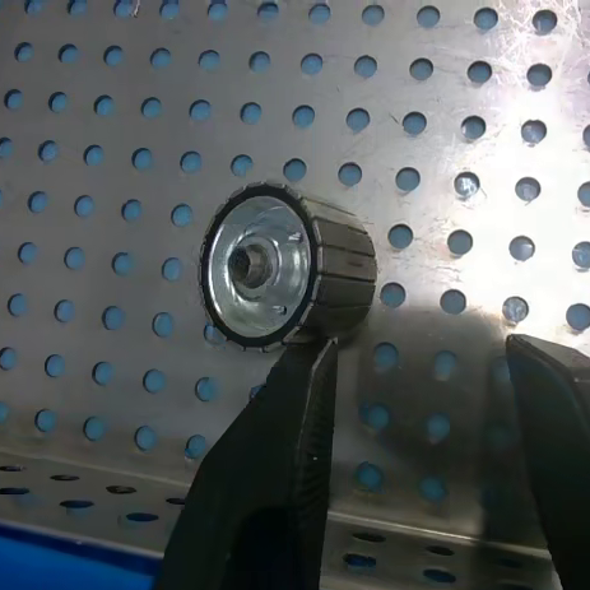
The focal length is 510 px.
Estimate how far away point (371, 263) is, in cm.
12.6
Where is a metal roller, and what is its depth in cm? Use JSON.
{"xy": [287, 258], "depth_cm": 10.3}
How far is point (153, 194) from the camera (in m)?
0.142
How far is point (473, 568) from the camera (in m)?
0.105
